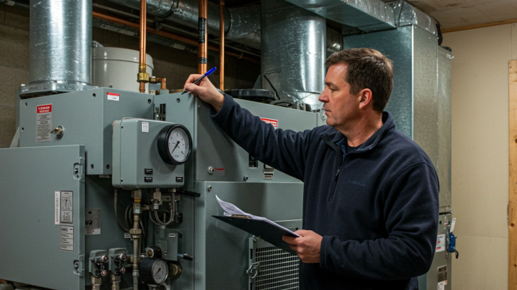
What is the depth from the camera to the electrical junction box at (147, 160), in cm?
171.3
